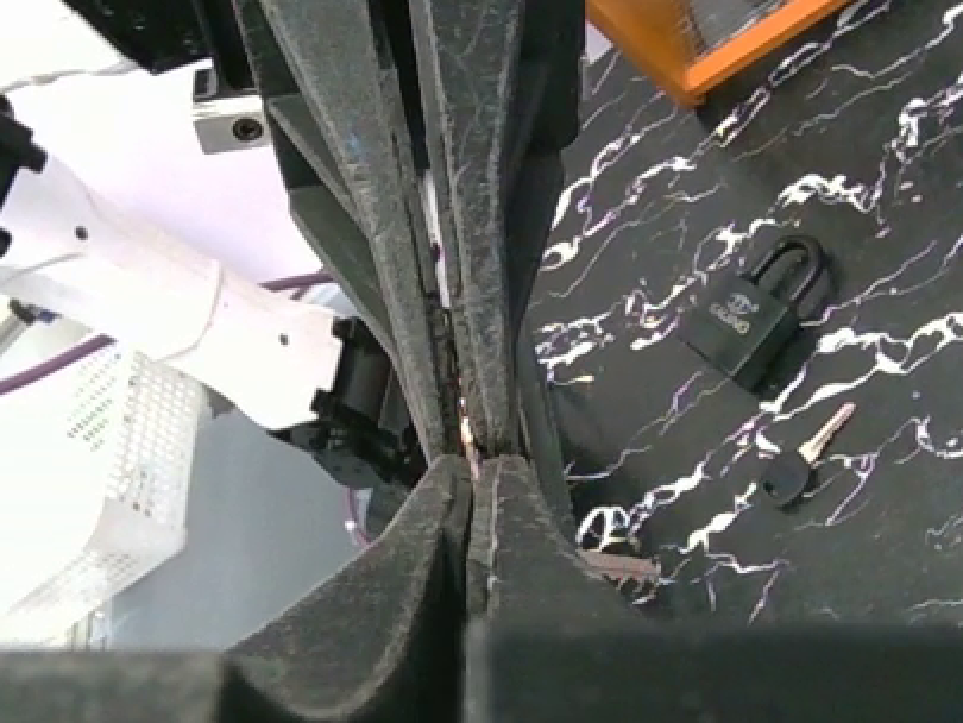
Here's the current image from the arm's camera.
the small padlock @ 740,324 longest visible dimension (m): 0.091
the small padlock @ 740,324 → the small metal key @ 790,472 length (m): 0.084
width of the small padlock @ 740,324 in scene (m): 0.049
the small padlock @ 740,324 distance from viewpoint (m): 0.551
